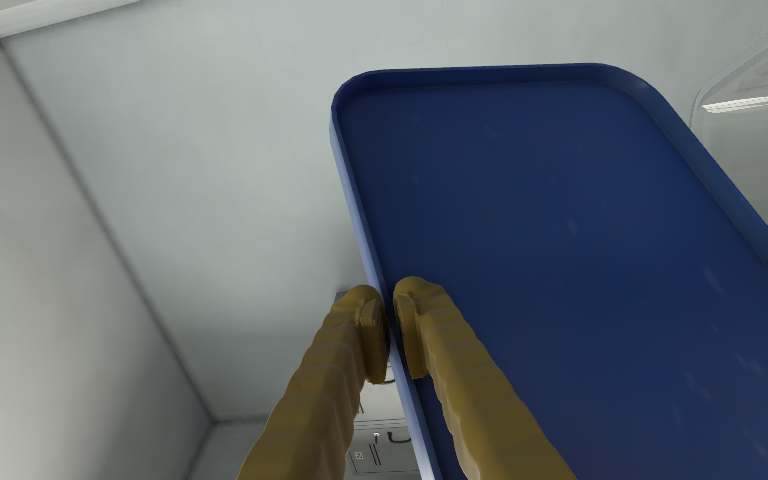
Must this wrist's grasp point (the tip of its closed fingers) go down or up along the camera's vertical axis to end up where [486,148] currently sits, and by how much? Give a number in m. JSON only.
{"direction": "up", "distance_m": 0.111}

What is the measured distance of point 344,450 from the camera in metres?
0.141

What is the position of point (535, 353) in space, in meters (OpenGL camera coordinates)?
(0.086, -0.064, -0.248)

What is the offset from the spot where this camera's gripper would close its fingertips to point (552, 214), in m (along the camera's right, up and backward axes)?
(0.113, 0.060, -0.075)

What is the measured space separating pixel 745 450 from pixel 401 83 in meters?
0.318

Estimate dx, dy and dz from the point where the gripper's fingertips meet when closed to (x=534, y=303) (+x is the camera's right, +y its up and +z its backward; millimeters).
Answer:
(87, 4, -35)

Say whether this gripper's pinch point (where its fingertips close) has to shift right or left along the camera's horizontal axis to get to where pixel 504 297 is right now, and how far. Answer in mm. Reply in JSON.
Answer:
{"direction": "right", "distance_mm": 69}

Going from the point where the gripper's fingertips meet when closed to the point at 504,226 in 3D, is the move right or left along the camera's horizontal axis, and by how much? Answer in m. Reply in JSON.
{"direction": "right", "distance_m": 0.076}

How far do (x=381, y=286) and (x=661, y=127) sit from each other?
30.5 cm

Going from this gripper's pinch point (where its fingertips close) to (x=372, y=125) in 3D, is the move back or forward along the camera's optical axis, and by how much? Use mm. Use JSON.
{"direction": "forward", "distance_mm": 90}

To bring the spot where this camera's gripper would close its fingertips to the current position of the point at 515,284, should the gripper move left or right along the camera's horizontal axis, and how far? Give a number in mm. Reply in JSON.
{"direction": "right", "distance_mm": 77}

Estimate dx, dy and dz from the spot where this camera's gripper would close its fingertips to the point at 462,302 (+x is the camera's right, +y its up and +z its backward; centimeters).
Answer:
(4.2, 0.6, -2.7)

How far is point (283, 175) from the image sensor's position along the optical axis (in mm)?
1652

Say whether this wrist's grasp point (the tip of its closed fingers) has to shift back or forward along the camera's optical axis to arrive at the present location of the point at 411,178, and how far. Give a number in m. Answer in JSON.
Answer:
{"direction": "forward", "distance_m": 0.070}

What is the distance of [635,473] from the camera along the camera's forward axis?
0.223 m

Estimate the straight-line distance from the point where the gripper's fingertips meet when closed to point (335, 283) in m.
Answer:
1.662

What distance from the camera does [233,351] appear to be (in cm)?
212.5

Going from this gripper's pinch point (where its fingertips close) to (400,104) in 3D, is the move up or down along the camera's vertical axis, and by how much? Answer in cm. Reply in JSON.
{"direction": "up", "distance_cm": 14.7}

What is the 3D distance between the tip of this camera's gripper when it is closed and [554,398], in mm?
98

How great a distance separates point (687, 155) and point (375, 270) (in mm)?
293
